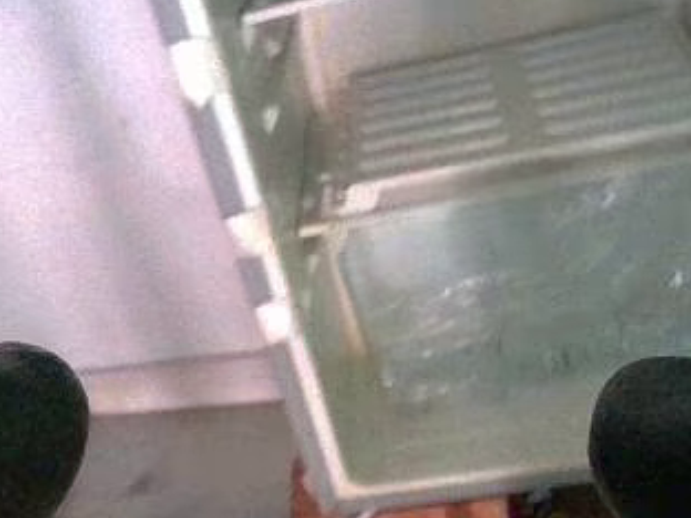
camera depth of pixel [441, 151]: 30.2 inches.
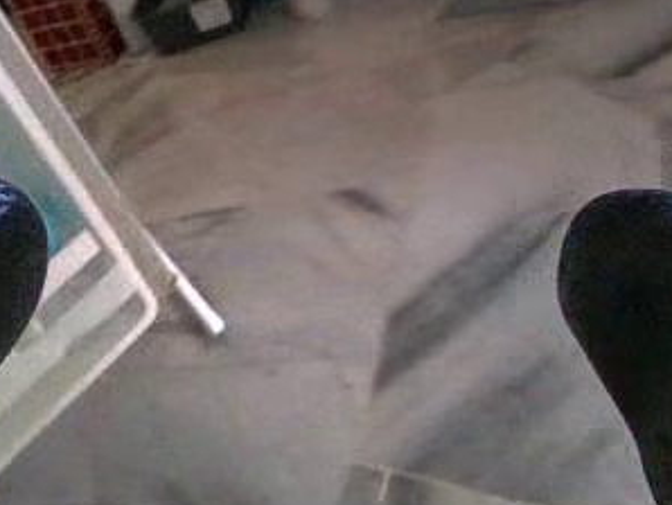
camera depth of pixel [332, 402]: 42.3 inches.
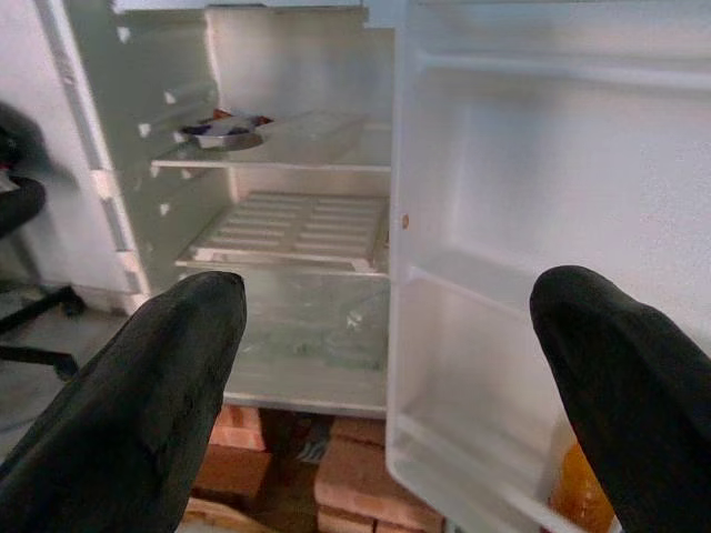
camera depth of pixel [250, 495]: 32.2 inches.
